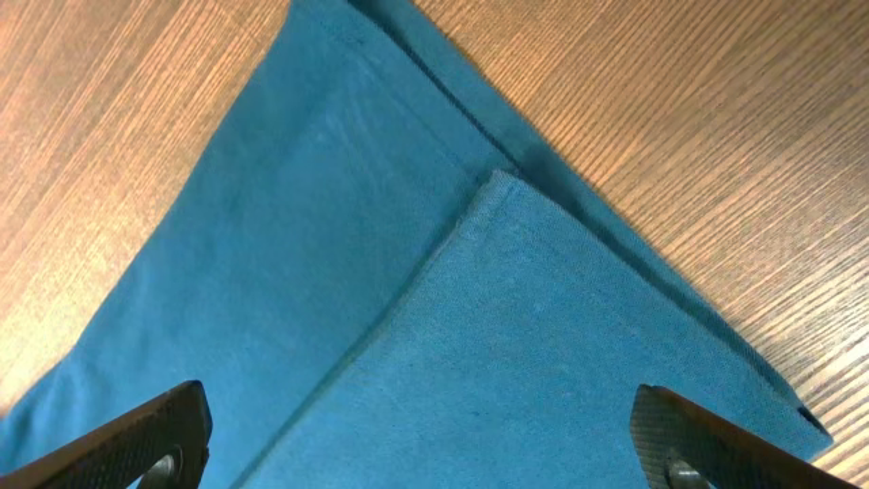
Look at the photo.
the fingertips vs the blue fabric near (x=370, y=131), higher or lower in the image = lower
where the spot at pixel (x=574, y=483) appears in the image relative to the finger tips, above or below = below
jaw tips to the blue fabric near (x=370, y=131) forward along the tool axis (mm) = 166
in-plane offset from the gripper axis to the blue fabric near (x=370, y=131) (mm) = left 33, up 28
